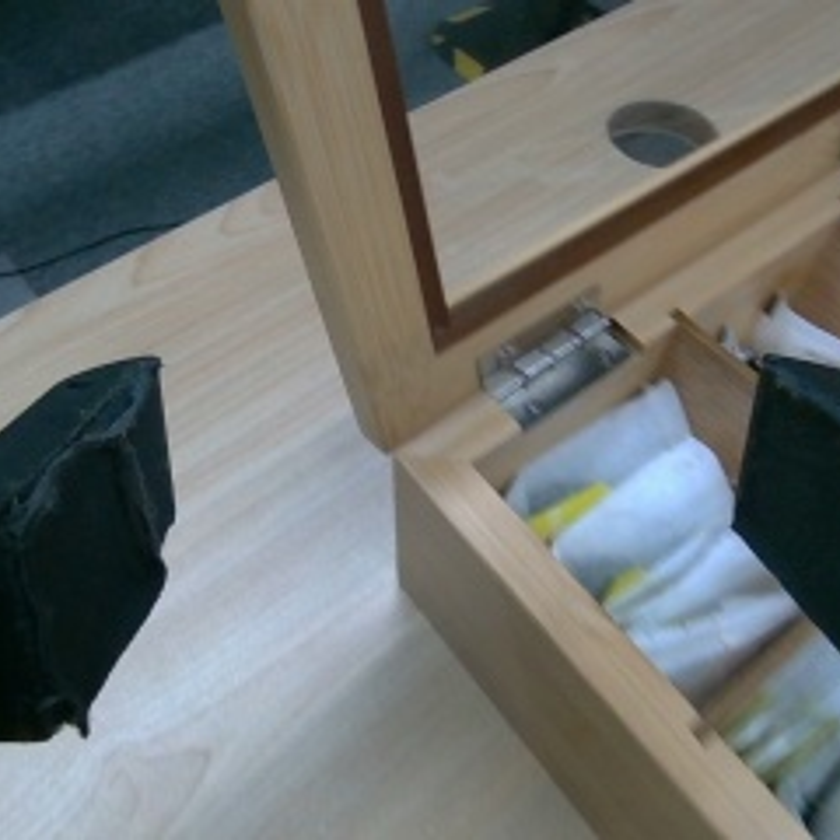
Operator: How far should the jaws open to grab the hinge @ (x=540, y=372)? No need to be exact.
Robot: I'd put it at 17 mm.
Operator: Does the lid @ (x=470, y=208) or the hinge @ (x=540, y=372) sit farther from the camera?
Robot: The lid is farther.
